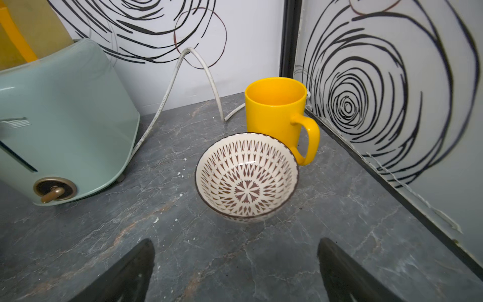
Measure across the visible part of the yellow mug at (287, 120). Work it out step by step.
Real size ≈ 8.6 cm
Endpoints: (246, 124), (313, 119)
Size in pixels = sqrt((313 - 246)^2 + (124 - 119)^2) = 67 px
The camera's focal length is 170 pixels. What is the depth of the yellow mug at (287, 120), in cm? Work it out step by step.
Distance from the camera = focal length * real size / size in pixels = 170 * 8.6 / 67 = 21.8 cm
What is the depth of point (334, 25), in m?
0.309
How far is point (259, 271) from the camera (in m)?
0.170
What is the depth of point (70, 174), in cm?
21.5
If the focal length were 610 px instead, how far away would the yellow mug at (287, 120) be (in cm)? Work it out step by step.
Distance from the camera = focal length * real size / size in pixels = 610 * 8.6 / 67 = 78.3 cm
